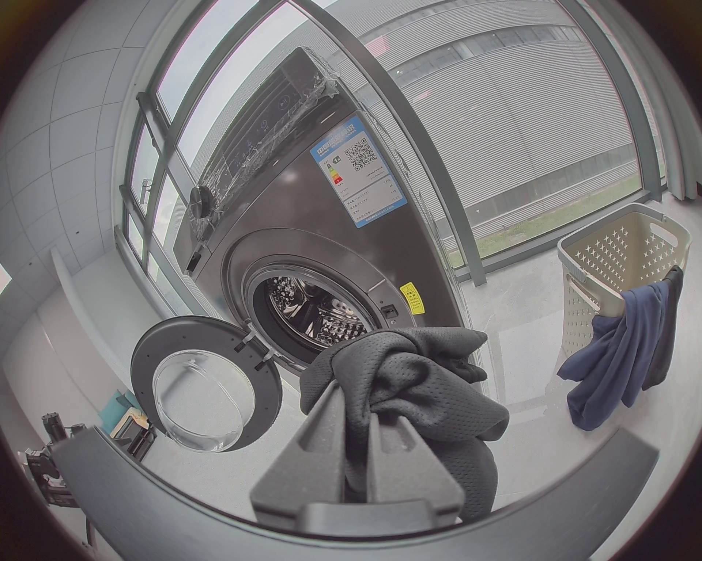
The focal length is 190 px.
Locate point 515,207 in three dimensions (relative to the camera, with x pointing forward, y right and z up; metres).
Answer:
(0.745, 0.843, 0.375)

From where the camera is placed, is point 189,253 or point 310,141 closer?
point 310,141

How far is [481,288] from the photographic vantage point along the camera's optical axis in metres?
0.835

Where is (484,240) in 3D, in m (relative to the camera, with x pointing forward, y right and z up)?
(0.890, 0.727, 0.216)

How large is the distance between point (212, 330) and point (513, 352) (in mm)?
918

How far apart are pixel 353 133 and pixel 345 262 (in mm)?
165

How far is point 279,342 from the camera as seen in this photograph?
0.485 metres

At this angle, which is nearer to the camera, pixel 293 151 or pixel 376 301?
pixel 293 151

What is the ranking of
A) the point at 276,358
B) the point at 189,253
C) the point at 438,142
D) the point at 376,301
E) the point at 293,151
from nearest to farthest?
the point at 293,151
the point at 376,301
the point at 189,253
the point at 276,358
the point at 438,142

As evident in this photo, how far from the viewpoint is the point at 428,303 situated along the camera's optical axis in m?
0.256

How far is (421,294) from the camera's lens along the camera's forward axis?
0.253m

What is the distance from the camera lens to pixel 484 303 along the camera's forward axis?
0.753m

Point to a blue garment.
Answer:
(621, 351)

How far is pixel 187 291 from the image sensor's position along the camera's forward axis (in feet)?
7.142

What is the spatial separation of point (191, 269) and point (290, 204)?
402 millimetres

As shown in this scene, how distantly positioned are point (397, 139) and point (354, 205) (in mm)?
741

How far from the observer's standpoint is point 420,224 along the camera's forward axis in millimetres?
206

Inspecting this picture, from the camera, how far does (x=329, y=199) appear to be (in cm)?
22.1

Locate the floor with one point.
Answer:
(527, 365)
